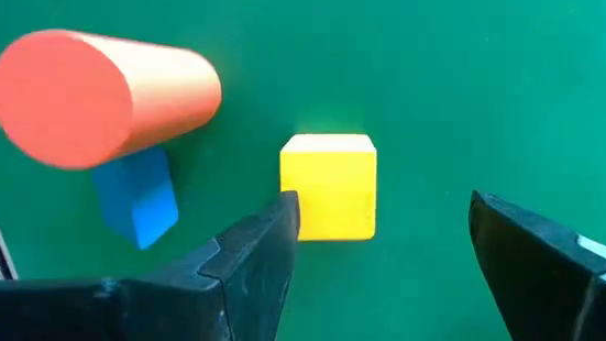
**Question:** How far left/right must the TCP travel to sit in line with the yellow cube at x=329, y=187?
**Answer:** left by 1.9 centimetres

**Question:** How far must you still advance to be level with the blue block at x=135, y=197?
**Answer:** 0.8 centimetres

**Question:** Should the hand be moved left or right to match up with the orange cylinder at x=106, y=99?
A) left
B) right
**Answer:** A

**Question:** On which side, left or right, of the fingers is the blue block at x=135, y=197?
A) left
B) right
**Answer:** A

